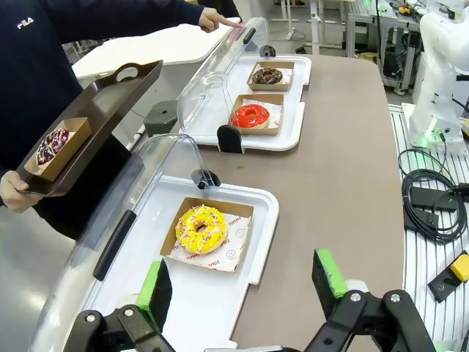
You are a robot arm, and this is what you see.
Going by the picture, should the cardboard box @ (78, 126) be shifted right or left to make it more off-centre?
A: left
B: right
Answer:
A
If the cardboard box @ (78, 126) swapped spots with whatever lies at the centre of the frame, would the cardboard box @ (78, 126) head left or right?
A: left
B: right
Answer:
B
